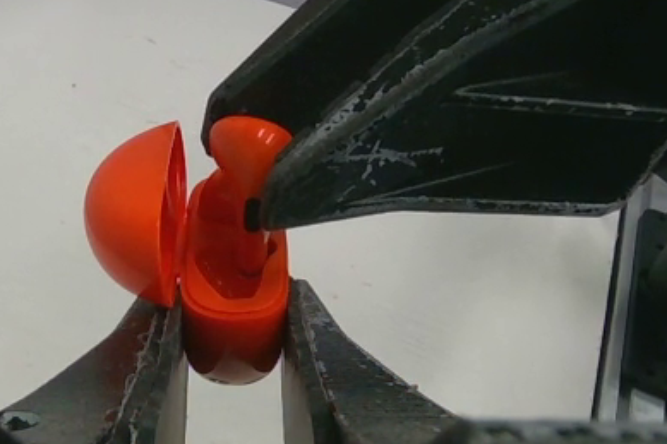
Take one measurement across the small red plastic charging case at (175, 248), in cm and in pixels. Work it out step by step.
Physical span ≈ 3.7 cm
Opposite edges: (92, 248), (284, 250)
Span in pixels = √((284 - 92)² + (250 - 248)²) = 192 px
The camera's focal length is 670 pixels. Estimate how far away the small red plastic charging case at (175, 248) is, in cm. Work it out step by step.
Distance = focal length × physical span / span in pixels = 670 × 3.7 / 192 = 12.9 cm
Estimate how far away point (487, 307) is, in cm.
49.8
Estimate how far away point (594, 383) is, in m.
0.457
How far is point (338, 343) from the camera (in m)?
0.103
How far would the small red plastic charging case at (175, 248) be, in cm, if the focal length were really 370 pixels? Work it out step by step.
Distance = focal length × physical span / span in pixels = 370 × 3.7 / 192 = 7.1 cm
